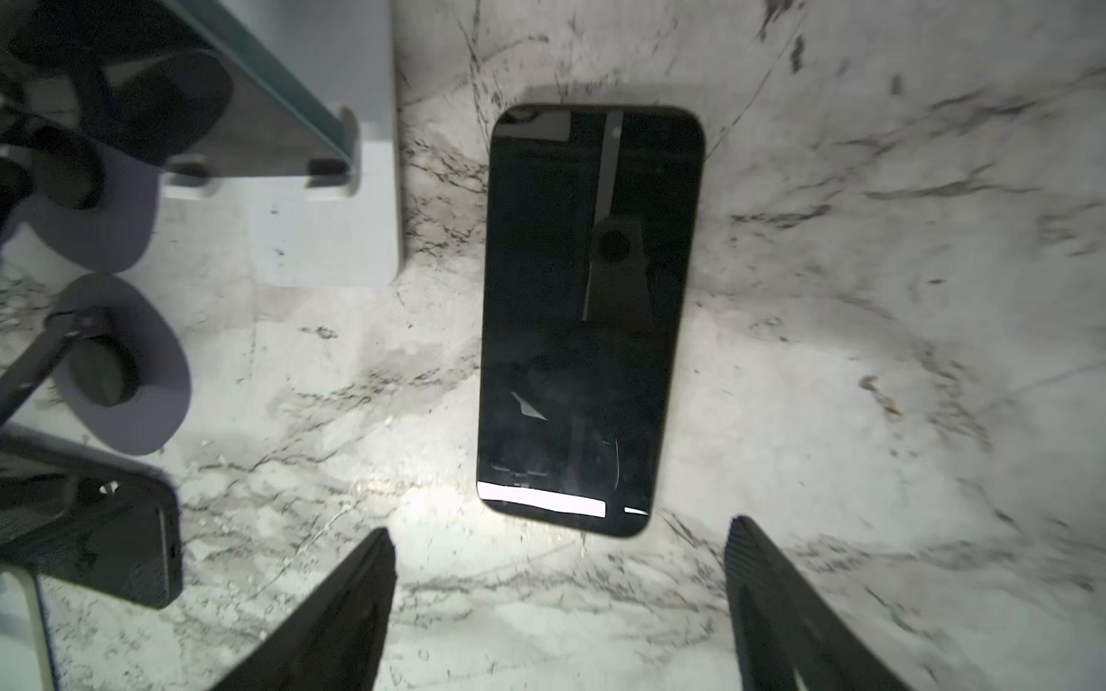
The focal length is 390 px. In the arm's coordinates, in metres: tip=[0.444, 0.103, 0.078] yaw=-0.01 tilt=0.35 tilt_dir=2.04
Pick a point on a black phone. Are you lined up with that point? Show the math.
Black phone: at (593, 176)
Spot straight below the gripper: (558, 445)
Offset right in the picture ≈ 0.012 m
Offset up in the picture ≈ 0.092 m
Picture right, in the arm's axes = (cos(yaw), sin(yaw)) = (cos(-0.01), sin(-0.01)) = (1.000, -0.010)
Picture up, in the arm's axes = (-sin(yaw), cos(yaw)) = (0.010, 1.000)
Move = offset right · picture right + offset up · picture up = 0.012 · (1.000, -0.010) + 0.092 · (0.010, 1.000) = (0.013, 0.092) m
New position = tip + move = (0.444, 0.103) + (0.013, 0.092) = (0.457, 0.195) m
Length of the move = √(0.013² + 0.092²) = 0.093 m
Lined up (within 0.02 m)? 0.093 ≥ 0.02, so no
